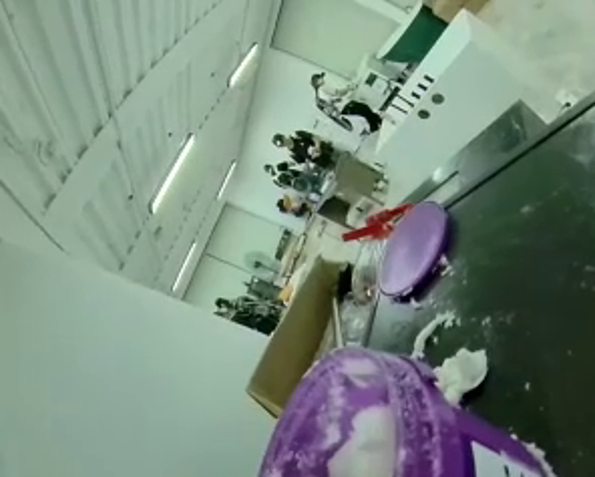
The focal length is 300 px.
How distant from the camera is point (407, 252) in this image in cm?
48.8

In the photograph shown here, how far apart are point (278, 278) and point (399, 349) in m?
4.419

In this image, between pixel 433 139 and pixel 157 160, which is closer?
pixel 433 139

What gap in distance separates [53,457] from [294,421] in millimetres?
1342

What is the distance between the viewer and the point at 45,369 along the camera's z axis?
0.932m

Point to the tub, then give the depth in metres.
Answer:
[405, 449], 0.099 metres

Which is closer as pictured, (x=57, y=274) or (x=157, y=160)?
(x=57, y=274)

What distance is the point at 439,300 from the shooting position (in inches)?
14.60

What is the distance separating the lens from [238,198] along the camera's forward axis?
197.32 inches

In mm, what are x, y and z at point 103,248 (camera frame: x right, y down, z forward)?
(-1992, 7, 2819)

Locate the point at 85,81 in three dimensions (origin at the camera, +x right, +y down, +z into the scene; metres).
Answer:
(-1.373, -1.187, 1.815)

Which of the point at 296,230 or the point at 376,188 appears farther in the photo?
the point at 296,230

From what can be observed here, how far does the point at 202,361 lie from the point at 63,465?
78.3 cm

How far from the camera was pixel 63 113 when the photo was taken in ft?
5.597

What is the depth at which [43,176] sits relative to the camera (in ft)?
5.518

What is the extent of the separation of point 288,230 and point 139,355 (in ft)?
13.088

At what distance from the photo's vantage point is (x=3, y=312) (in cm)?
95.8

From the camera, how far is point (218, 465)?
3.379 feet
